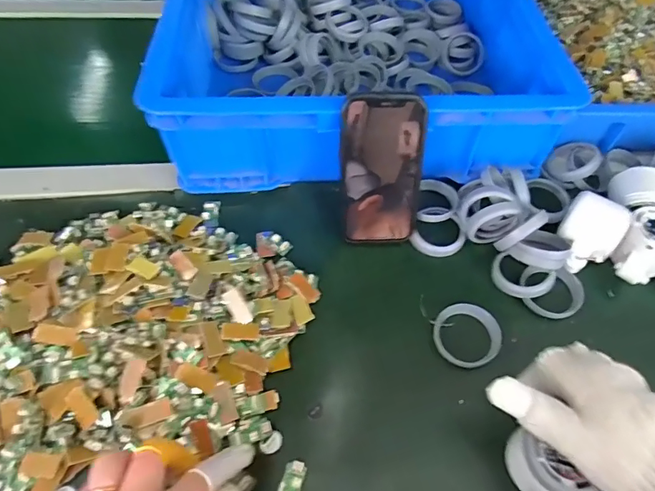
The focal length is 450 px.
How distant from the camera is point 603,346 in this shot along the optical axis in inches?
16.40

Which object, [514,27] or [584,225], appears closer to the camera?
[584,225]

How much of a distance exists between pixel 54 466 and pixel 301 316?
210 millimetres

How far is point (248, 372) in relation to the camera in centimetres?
39.0

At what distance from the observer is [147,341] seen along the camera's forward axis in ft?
1.26

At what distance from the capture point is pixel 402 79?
59.9cm

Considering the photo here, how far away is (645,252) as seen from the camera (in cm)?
41.4

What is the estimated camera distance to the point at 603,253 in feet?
1.39

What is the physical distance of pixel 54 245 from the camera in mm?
467

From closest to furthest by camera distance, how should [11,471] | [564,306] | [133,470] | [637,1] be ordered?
[133,470] < [11,471] < [564,306] < [637,1]

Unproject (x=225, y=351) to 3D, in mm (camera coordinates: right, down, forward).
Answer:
(-86, 90, 398)

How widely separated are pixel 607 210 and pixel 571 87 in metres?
0.13

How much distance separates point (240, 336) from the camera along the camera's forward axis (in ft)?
1.33

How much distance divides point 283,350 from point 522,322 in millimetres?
225

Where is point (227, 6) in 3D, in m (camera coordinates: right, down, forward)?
(-0.130, -0.314, 0.610)

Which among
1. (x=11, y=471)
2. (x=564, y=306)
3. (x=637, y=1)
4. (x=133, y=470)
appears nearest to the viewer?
(x=133, y=470)

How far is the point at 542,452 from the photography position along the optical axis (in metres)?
0.31

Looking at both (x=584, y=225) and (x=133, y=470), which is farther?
(x=584, y=225)

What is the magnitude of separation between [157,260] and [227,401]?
14.8cm

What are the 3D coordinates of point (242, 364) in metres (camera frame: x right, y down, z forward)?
(-0.071, 0.101, 0.393)

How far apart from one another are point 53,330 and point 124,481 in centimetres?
16.5

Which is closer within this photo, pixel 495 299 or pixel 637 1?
pixel 495 299

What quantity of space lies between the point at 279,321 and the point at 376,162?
17.1 cm
